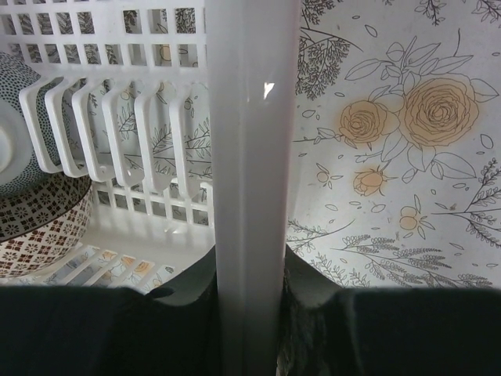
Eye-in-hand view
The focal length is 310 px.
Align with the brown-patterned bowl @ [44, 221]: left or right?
Left.
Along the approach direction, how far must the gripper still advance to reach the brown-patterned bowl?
Roughly 3.3 cm.
